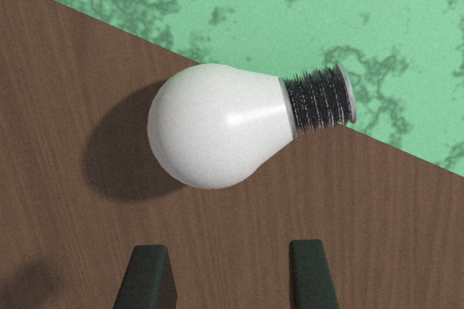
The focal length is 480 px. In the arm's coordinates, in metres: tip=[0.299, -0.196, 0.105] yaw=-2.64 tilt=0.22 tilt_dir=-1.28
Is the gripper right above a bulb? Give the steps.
Bulb: at (239, 119)
Where the gripper would land: (231, 164)
Offset right in the picture ≈ 0.004 m
Offset up in the picture ≈ 0.016 m
Picture right, in the arm's axes = (cos(yaw), sin(yaw)) = (cos(-2.64), sin(-2.64)) = (-0.877, -0.481)
Picture up, in the arm's axes = (-sin(yaw), cos(yaw)) = (0.481, -0.877)
Move = offset right × picture right + offset up × picture up = 0.004 × (-0.877, -0.481) + 0.016 × (0.481, -0.877) = (0.004, -0.016) m
New position = tip + move = (0.299, -0.196) + (0.004, -0.016) = (0.303, -0.212) m
Length of the move = √(0.004² + (-0.016)²) = 0.016 m
Lined up (within 0.02 m)? 0.016 < 0.02, so yes
